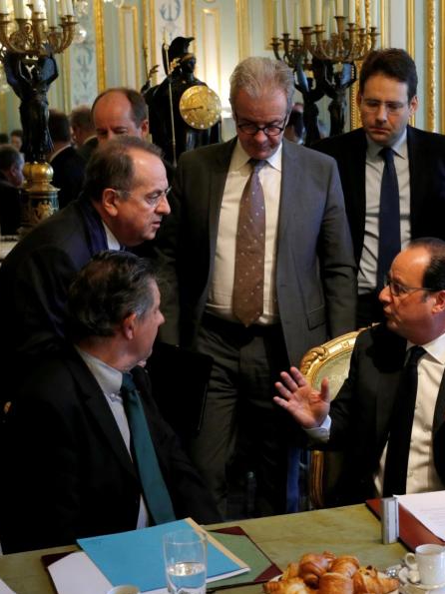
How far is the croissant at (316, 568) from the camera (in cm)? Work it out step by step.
Endpoints: (298, 561), (332, 561)
Actual span ≈ 5.5 cm
Span in the image = 332 − 298 = 34 px
Focal length ≈ 980 px
Distance from the camera = focal length × actual span / span in the image = 980 × 5.5 / 34 = 158.5 cm
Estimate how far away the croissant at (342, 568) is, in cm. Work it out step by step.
Endpoints: (331, 562), (358, 569)
Actual span ≈ 4.6 cm
Span in the image = √((358 − 331)² + (569 − 562)²) = 28 px
Distance from the camera = focal length × actual span / span in the image = 980 × 4.6 / 28 = 161.0 cm
